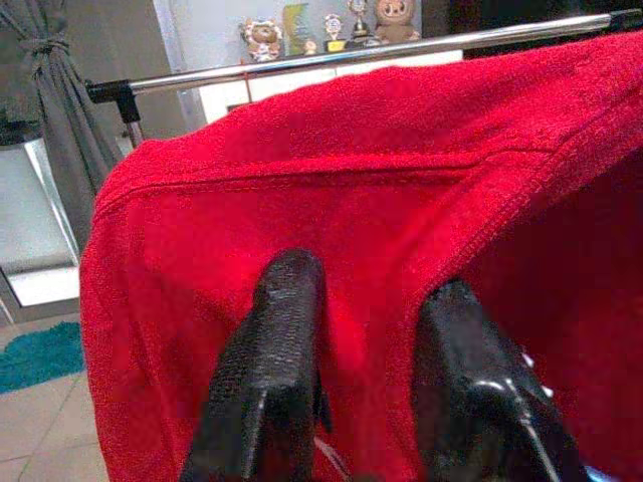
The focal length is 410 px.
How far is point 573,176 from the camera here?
0.225 feet

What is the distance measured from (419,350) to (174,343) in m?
0.083

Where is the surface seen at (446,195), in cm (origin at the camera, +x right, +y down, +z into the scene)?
(2.3, -0.9, 8.1)

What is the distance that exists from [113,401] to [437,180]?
123mm

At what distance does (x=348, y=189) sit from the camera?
0.319 ft

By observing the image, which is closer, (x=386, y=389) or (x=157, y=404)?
(x=386, y=389)

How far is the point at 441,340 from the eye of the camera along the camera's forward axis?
62mm

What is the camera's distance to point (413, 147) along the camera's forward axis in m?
0.089

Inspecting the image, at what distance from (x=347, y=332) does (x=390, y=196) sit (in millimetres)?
33

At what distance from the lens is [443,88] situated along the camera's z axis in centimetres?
8.7

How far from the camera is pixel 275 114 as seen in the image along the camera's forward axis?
0.347 feet

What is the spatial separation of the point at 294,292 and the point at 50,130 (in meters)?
1.331

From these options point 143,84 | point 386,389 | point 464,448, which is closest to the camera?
point 464,448

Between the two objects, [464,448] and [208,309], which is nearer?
[464,448]

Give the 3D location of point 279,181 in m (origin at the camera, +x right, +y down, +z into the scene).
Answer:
(-0.012, -0.015, 0.104)

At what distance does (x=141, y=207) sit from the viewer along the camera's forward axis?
0.380 ft

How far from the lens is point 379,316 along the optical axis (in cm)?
8.6

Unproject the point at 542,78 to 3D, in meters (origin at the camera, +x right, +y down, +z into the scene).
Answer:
(0.041, -0.031, 0.078)

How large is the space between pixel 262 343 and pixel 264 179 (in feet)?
0.172

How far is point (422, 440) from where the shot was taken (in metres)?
0.067

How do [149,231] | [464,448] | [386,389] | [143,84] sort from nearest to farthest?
[464,448] < [386,389] < [149,231] < [143,84]

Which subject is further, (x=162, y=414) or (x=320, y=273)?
(x=162, y=414)
